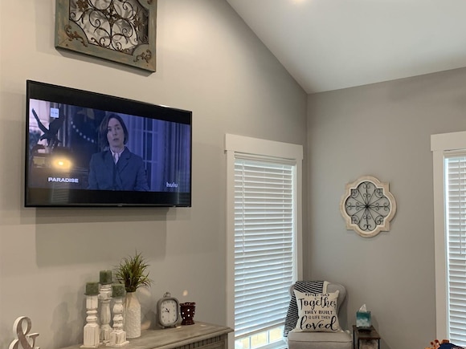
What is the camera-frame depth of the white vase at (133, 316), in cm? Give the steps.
Edges: (133, 292), (133, 339)
Real size parallel to the image plane: about 29.7 cm
Size in the image = 339 - 292 = 47 px
Focal length: about 500 px
Depth = focal length * real size / size in the image = 500 * 29.7 / 47 = 316.0 cm
